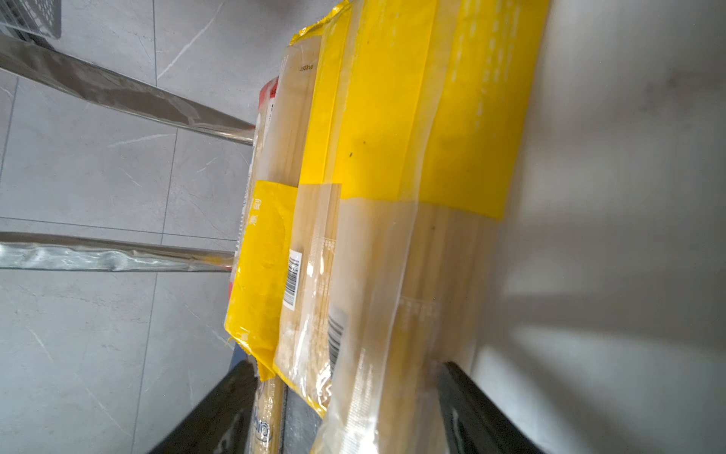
Comparing the surface at [101, 40] with the surface at [537, 109], the object at greater depth is the surface at [101, 40].
From the lens, the surface at [525, 195] is about 10cm away.
The z-distance from the camera to the surface at [402, 367] is 9cm.
From the camera's viewpoint, the closer of the surface at [431, 101] and the surface at [125, 165] is the surface at [431, 101].
The image puts the surface at [454, 363] at a depth of 9cm.
The 3D distance between the surface at [431, 101] and the surface at [125, 165] comes to 71cm.
